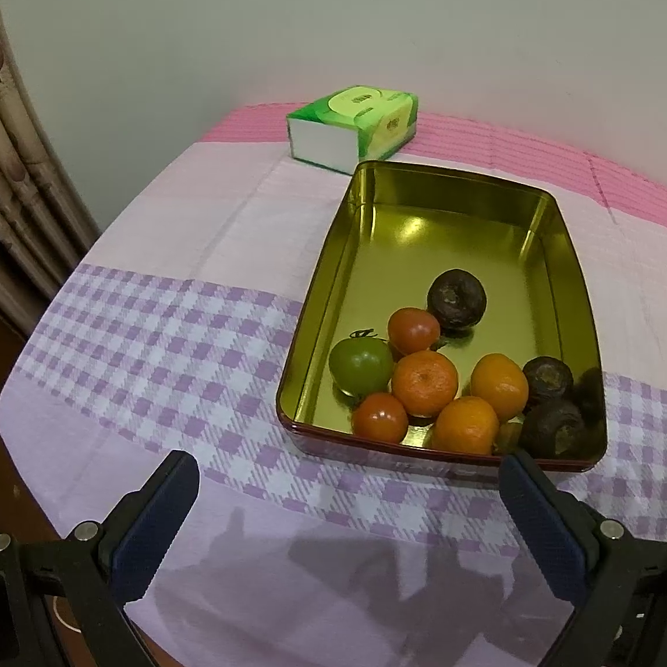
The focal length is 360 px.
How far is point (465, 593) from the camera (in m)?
0.16
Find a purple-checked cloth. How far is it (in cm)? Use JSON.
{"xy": [310, 583], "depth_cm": 16.5}
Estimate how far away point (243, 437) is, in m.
0.21
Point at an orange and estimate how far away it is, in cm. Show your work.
Pixel: (424, 380)
Edge pixels: (400, 401), (451, 362)
Size in pixels = sqrt((451 - 400)**2 + (401 - 362)**2) = 64 px
Physical size ~ 3.6 cm
Distance = focal length * physical size / size in pixels = 360 * 3.6 / 64 = 20.2 cm
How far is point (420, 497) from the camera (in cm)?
18.8
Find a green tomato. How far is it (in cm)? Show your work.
Pixel: (358, 362)
Edge pixels: (329, 366), (393, 366)
Size in pixels = 393 - 329 = 64 px
Physical size ~ 3.7 cm
Distance = focal length * physical size / size in pixels = 360 * 3.7 / 64 = 20.8 cm
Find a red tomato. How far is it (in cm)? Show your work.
Pixel: (414, 330)
Edge pixels: (388, 336), (438, 322)
Size in pixels = sqrt((438 - 388)**2 + (336 - 322)**2) = 52 px
Physical size ~ 3.2 cm
Distance = focal length * physical size / size in pixels = 360 * 3.2 / 52 = 22.2 cm
